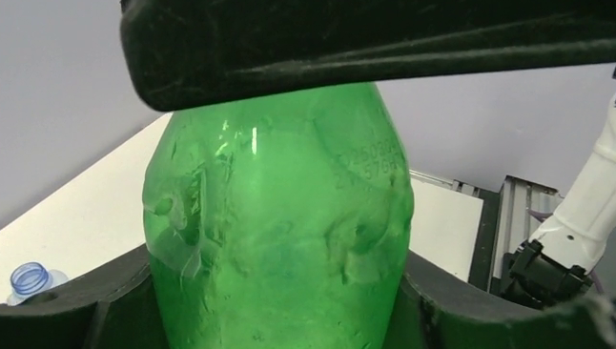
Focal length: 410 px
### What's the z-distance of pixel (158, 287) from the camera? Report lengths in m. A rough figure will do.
0.09 m

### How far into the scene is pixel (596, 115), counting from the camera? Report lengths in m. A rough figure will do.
0.68 m

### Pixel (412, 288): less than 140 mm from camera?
Yes

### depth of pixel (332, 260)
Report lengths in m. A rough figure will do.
0.08 m

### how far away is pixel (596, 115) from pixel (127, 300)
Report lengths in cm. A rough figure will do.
80 cm

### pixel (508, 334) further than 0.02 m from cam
Yes

